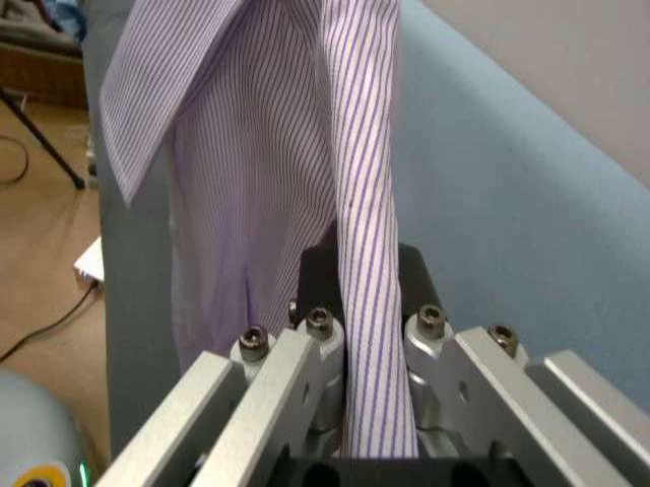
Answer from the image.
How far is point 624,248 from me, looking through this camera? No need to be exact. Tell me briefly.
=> Roughly 452 millimeters from the viewpoint.
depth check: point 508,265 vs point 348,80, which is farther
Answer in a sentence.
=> It would be point 508,265.
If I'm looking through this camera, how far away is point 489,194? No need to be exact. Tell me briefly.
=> 601 millimeters from the camera.
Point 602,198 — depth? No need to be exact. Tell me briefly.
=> Looks like 480 millimeters.
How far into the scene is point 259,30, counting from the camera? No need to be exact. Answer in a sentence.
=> Its depth is about 157 millimeters.
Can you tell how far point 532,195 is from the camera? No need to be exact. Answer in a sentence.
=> I'd estimate 539 millimeters.
